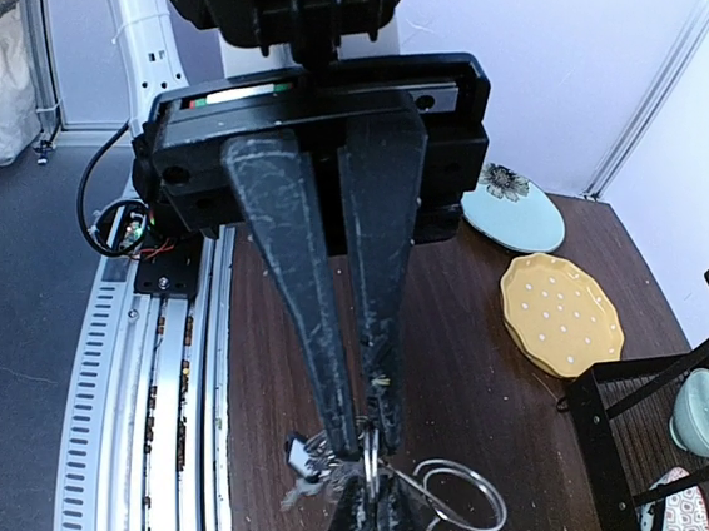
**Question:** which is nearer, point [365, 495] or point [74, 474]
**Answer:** point [365, 495]

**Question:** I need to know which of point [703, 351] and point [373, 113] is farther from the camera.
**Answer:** point [703, 351]

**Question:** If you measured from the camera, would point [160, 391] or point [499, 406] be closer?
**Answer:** point [160, 391]

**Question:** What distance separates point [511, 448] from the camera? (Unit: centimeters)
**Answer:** 38.6cm

